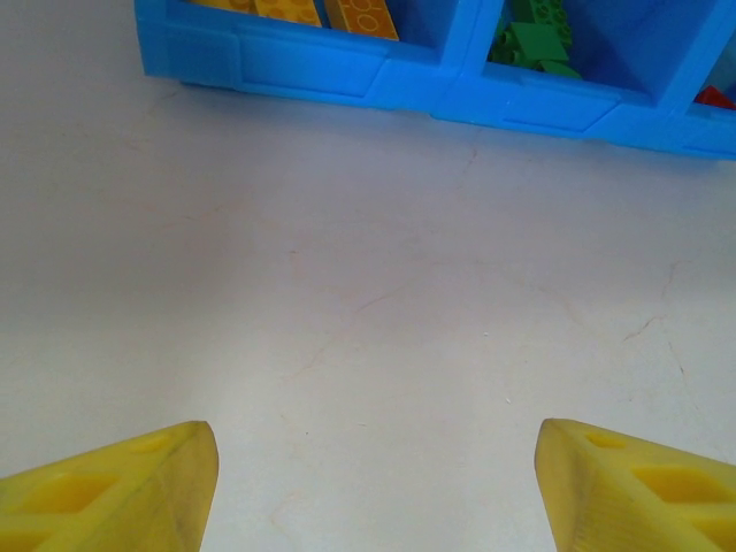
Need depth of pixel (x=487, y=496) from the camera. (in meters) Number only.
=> 0.211
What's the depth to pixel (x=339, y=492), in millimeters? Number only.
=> 192
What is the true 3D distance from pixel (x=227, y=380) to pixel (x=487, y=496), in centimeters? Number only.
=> 13.2
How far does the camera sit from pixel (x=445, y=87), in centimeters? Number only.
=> 24.0
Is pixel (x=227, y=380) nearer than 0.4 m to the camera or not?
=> Yes
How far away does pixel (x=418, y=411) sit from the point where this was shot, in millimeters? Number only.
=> 217
